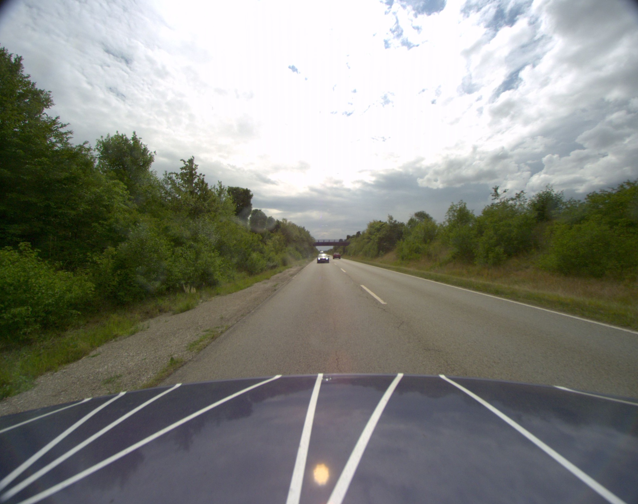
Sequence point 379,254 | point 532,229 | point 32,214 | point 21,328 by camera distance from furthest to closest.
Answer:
1. point 379,254
2. point 532,229
3. point 32,214
4. point 21,328

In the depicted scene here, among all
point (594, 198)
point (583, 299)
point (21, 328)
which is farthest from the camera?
point (594, 198)

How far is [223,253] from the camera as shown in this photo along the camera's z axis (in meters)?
15.3

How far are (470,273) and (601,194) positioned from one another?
642cm

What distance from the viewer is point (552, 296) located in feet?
27.9

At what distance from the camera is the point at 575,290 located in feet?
27.0

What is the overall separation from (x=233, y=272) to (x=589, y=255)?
56.4ft

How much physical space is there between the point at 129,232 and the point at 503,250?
17881 mm

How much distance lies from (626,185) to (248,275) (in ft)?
69.4

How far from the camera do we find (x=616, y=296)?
7179mm

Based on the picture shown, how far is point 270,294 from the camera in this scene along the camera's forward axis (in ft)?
32.9

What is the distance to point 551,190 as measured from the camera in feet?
49.4

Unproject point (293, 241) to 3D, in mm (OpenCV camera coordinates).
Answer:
(-6801, -2805, 63402)

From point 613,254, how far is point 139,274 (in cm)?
1671

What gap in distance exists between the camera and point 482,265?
14218 millimetres

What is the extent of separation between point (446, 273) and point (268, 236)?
2996 cm

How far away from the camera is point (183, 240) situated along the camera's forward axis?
40.1ft

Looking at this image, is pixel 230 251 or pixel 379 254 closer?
pixel 230 251

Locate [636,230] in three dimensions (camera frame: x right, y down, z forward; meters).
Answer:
(12.33, -0.84, 9.10)

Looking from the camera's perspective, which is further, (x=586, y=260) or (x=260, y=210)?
(x=260, y=210)

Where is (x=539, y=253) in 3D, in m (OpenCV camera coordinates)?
(11.62, 0.09, 12.39)

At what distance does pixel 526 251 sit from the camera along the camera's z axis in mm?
13192

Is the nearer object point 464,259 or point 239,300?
point 239,300
